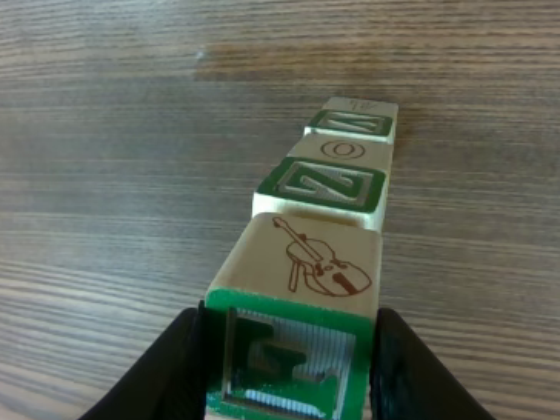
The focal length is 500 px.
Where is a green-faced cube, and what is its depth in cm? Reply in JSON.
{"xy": [297, 282], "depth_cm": 9.0}
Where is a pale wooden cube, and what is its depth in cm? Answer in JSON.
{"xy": [359, 119], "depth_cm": 19.1}
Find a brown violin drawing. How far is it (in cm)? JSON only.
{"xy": [334, 279], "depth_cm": 9.2}
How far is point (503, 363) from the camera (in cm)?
25.1
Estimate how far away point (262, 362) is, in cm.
8.7
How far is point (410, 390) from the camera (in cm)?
6.6
